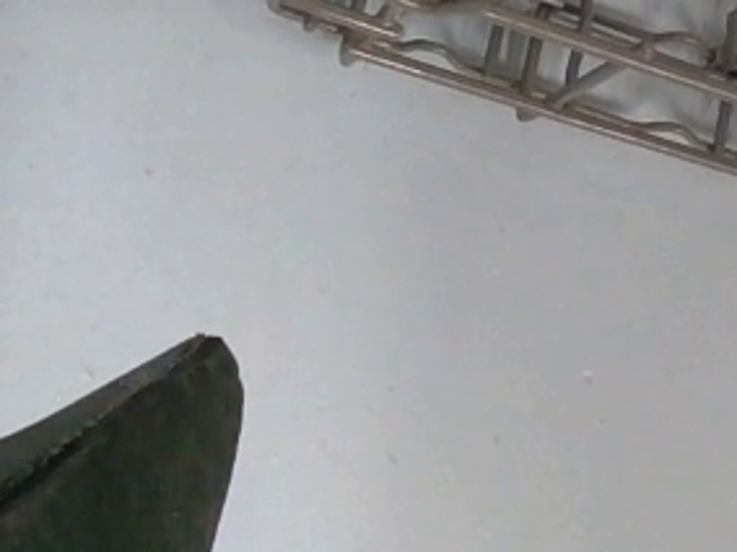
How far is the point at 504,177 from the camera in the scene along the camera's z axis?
0.351 m

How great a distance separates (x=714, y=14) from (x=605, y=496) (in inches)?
6.62

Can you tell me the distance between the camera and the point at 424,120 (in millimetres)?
346

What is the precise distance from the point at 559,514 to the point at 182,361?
23.7cm

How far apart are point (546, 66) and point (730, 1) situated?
0.076 metres

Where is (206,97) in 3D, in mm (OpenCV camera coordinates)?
(-45, -52, 332)

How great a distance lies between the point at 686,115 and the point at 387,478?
0.508 feet

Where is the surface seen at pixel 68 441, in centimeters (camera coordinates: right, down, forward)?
(-2.7, 1.5, 11.1)

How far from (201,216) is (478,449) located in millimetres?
108

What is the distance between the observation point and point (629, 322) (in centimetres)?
35.9

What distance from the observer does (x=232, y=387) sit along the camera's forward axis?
0.508 feet

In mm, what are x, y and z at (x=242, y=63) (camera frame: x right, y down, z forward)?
(-35, -62, 334)

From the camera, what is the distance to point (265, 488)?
0.331 m

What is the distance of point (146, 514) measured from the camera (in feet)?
0.409

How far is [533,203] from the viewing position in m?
0.353

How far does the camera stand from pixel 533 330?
1.152 ft

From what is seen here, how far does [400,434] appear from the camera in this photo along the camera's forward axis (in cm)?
34.0
